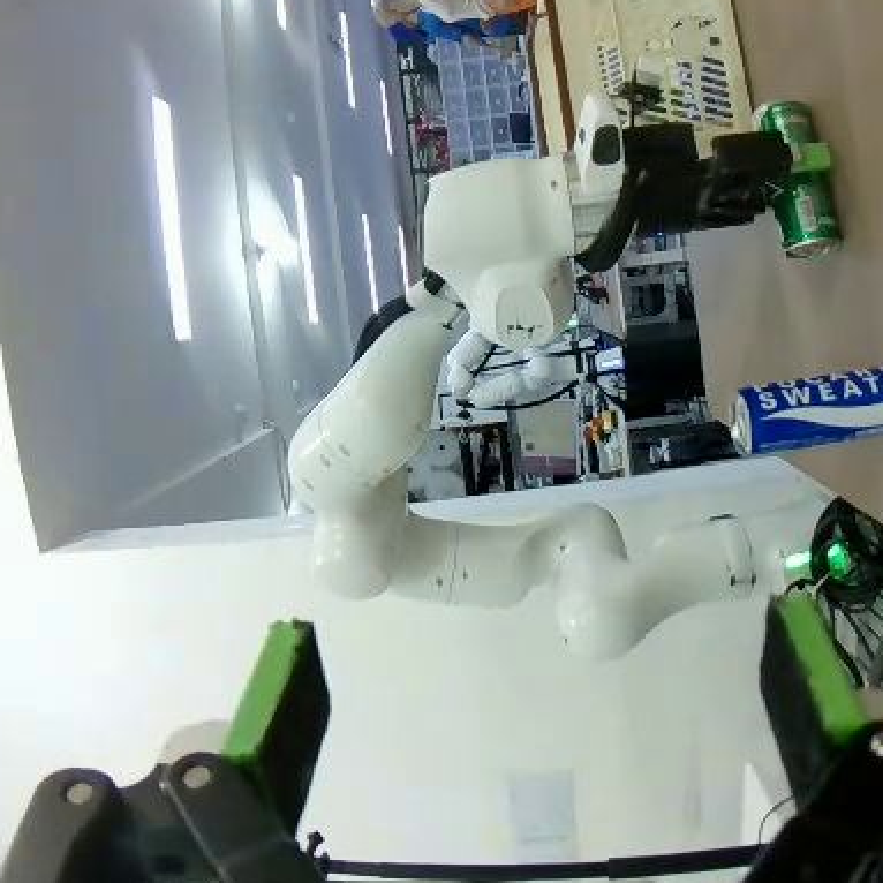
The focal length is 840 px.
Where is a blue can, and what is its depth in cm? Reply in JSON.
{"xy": [794, 413], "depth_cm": 55.8}
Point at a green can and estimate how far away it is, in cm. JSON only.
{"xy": [805, 210], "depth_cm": 63.5}
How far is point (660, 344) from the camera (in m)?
3.376
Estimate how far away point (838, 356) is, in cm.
66.7
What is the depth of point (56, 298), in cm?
258.1
